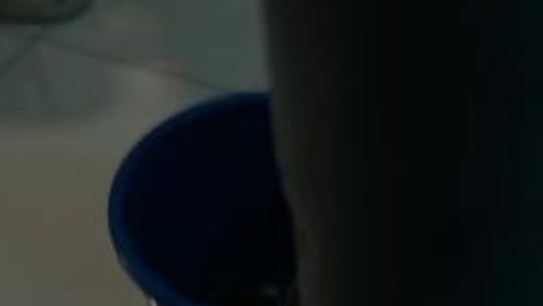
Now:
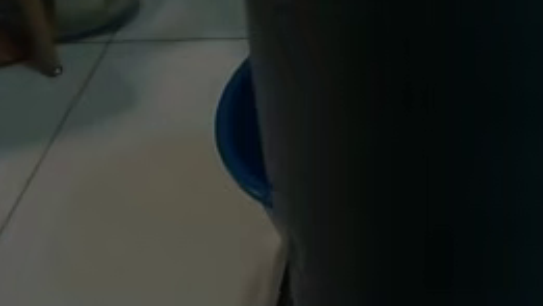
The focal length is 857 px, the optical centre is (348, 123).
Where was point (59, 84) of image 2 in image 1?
out of view
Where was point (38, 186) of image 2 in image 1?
out of view
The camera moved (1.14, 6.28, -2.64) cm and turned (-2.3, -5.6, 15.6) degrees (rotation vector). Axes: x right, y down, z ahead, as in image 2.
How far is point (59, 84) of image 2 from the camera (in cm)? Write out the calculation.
In image 1: out of view, so can't triangulate
Depth by eye ≈ 132.1 cm
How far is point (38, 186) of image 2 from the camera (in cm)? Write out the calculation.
In image 1: out of view, so can't triangulate
Depth by eye ≈ 116.8 cm
